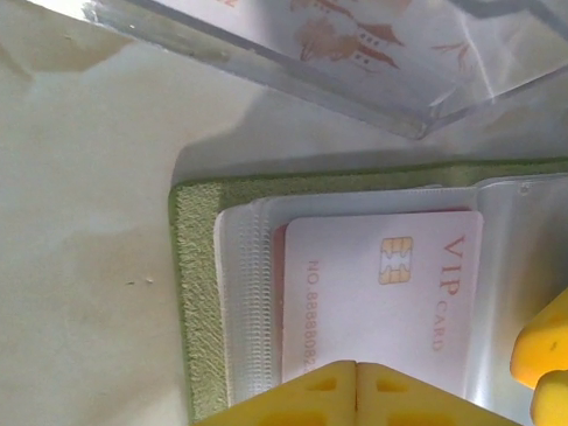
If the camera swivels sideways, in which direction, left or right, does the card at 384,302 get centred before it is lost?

right

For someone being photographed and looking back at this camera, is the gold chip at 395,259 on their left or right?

left

